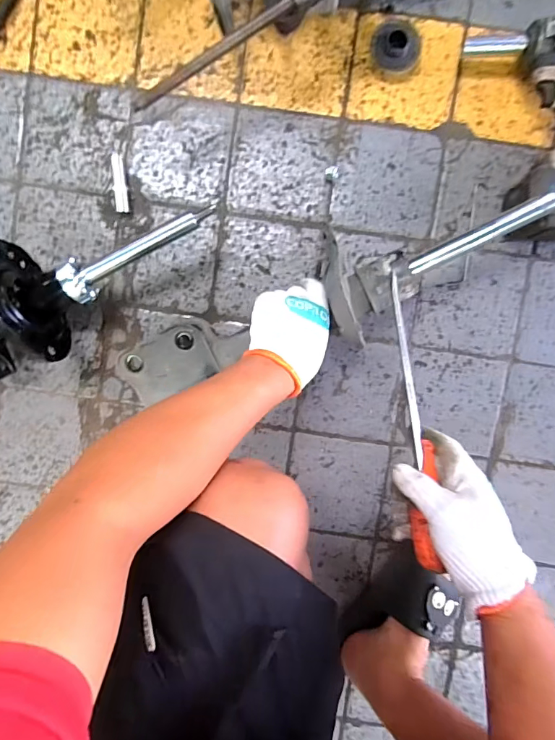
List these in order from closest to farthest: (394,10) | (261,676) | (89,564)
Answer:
1. (89,564)
2. (261,676)
3. (394,10)

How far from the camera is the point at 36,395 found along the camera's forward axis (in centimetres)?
64.8

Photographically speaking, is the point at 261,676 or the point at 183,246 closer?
the point at 261,676

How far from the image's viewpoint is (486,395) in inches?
24.91

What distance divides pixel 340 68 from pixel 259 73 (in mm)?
118

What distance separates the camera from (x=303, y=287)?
0.525m

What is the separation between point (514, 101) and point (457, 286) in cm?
28.1

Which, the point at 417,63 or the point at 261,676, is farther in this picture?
the point at 417,63

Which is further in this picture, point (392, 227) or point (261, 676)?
point (392, 227)

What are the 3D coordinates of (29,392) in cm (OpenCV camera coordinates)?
(-38.6, 3.4, 64.8)

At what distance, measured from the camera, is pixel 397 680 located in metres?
0.538

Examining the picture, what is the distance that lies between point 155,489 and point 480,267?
0.555m

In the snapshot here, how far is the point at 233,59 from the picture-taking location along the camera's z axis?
60.6 cm

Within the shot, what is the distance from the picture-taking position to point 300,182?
0.614 m

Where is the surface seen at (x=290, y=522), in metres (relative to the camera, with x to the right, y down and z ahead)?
(0.012, 0.134, 0.368)

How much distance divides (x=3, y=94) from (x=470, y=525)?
2.670 ft

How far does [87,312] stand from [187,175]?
0.839 feet

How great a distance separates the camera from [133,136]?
0.613m

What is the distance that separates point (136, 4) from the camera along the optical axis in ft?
1.969

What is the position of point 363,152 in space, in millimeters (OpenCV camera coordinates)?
(126, -321, 613)

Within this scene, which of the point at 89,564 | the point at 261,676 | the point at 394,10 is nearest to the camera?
the point at 89,564

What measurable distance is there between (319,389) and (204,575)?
13.94 inches

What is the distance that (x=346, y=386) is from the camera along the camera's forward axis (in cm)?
63.5
